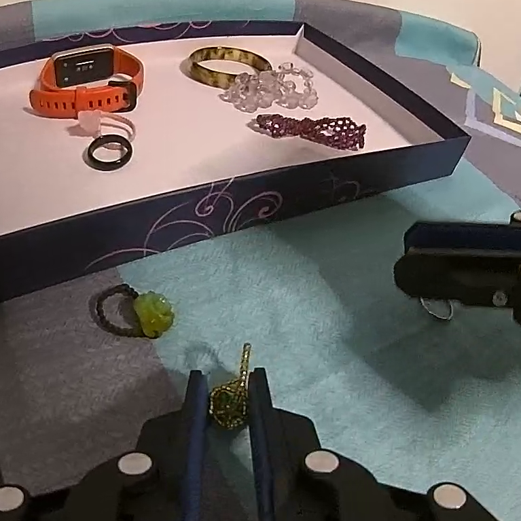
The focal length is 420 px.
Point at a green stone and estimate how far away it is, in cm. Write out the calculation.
Position in the image: (155, 314)
Edges: (147, 292), (162, 333)
Size in the image = √((162 - 147)² + (333 - 292)²) = 44 px
True size ≈ 1.5 cm
Depth = focal length · true size / size in the image = 420 · 1.5 / 44 = 14.3 cm
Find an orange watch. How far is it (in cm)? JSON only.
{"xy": [60, 93], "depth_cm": 20.4}
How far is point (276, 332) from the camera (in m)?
0.149
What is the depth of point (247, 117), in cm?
24.0
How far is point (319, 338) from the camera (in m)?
0.149
